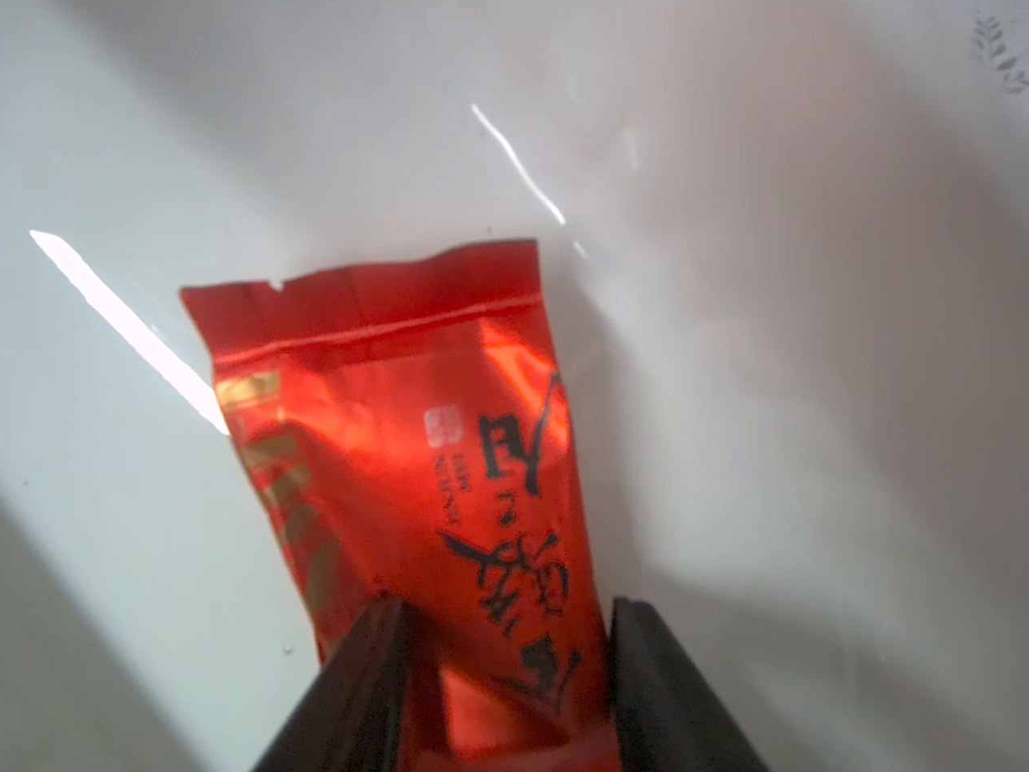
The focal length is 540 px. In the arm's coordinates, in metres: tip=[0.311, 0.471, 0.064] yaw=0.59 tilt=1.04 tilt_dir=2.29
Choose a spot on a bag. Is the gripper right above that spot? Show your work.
Bag: pixel (386, 379)
Where the gripper would land: (509, 636)
Gap right in the picture ≈ -0.016 m
Gap up in the picture ≈ 0.034 m
Picture right, in the arm's axes = (cos(yaw), sin(yaw)) = (cos(0.59), sin(0.59)) = (0.831, 0.556)
Picture up, in the arm's axes = (-sin(yaw), cos(yaw)) = (-0.556, 0.831)
Move = gap right * picture right + gap up * picture up = -0.016 * (0.831, 0.556) + 0.034 * (-0.556, 0.831) = (-0.032, 0.019) m
Target = tip + move = (0.311, 0.471) + (-0.032, 0.019) = (0.279, 0.490) m
Distance to move = sqrt((-0.032)^2 + 0.019^2) = 0.037 m
Lined up (within 0.02 m)? 0.037 >= 0.02, so no
